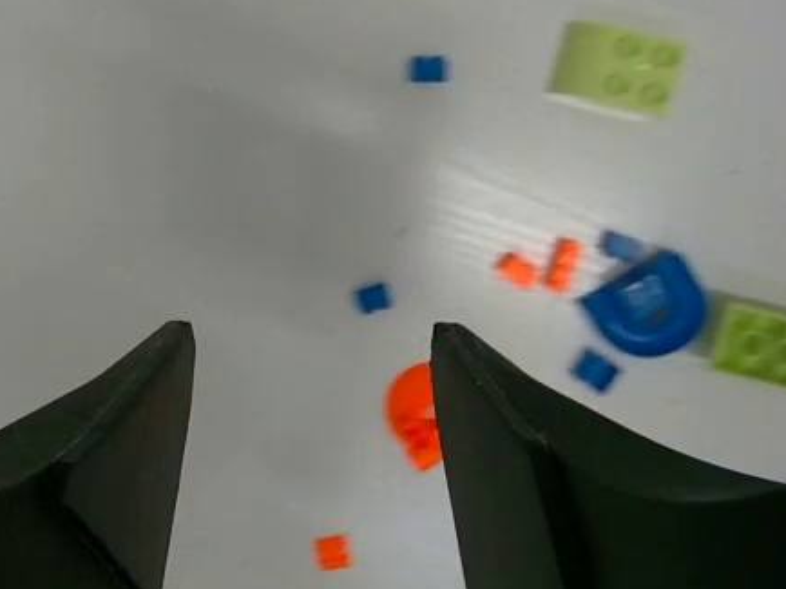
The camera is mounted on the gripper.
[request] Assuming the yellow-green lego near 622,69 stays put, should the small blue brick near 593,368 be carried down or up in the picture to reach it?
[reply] up
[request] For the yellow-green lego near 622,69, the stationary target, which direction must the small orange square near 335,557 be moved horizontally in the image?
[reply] right
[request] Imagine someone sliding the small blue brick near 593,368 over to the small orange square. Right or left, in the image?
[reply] left
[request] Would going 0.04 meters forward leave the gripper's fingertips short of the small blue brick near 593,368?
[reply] Yep.
